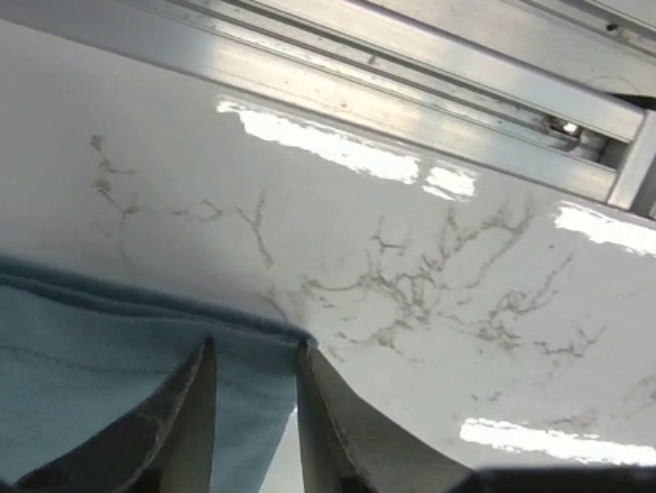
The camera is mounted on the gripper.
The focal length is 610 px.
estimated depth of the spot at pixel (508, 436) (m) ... 0.192
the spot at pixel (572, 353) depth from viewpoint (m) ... 0.189
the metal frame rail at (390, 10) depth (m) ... 0.155
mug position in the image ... Not in the image.
